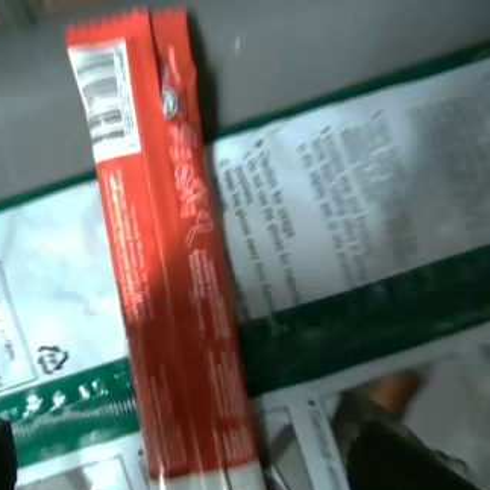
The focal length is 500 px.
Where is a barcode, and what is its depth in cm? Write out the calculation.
Pixel: (102, 70)
Edge pixels: (97, 47), (123, 154)
Size in pixels = √((123 − 97)² + (154 − 47)²) = 110 px
True size ≈ 3.0 cm
Distance = focal length × true size / size in pixels = 500 × 3.0 / 110 = 13.6 cm
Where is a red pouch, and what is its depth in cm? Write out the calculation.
Pixel: (129, 50)
Edge pixels: (121, 292), (228, 273)
Size in pixels = √((228 − 121)² + (292 − 273)²) = 109 px
True size ≈ 2.8 cm
Distance = focal length × true size / size in pixels = 500 × 2.8 / 109 = 12.8 cm
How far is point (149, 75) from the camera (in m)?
0.128
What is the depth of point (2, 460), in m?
0.093
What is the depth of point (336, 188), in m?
0.132
